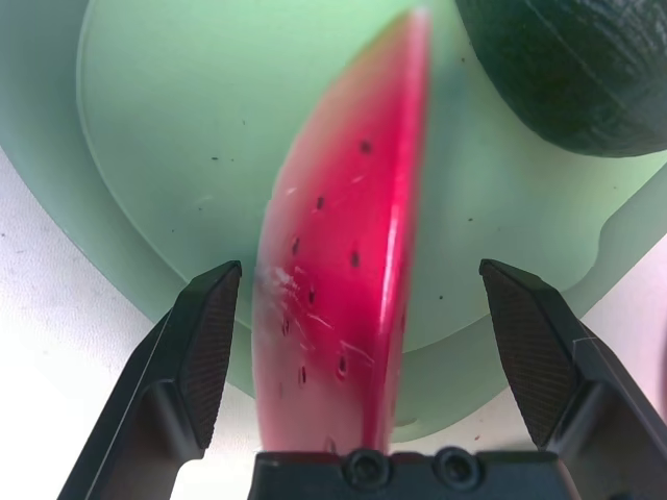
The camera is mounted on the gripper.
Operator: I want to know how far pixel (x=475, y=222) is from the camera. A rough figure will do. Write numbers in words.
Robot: fifteen centimetres
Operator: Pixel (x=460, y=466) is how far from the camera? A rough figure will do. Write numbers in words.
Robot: six centimetres
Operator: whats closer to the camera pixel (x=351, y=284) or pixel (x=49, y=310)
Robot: pixel (x=351, y=284)
